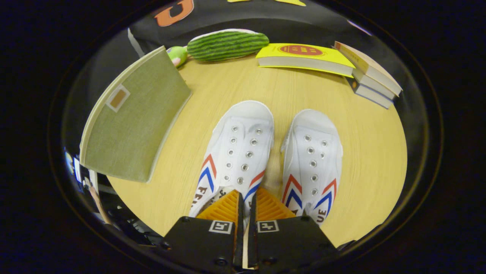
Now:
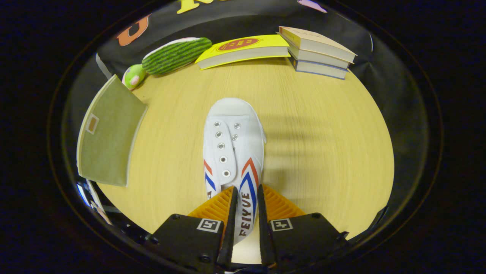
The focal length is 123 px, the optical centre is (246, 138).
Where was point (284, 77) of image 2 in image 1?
[344, 96]
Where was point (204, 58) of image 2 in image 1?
[266, 55]
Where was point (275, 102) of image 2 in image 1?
[341, 121]
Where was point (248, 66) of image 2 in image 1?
[311, 76]
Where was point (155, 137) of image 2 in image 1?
[203, 131]
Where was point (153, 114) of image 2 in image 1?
[201, 103]
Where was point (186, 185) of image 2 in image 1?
hidden
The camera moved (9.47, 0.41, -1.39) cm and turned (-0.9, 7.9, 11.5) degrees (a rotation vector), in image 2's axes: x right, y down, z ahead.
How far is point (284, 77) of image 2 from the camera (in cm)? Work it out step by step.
Match in image 1: (344, 96)
Lens distortion: too large to triangulate
Depth ≈ 26.1 cm
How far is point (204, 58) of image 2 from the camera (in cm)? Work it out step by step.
Match in image 1: (266, 55)
Lens distortion: too large to triangulate
Depth ≈ 27.5 cm
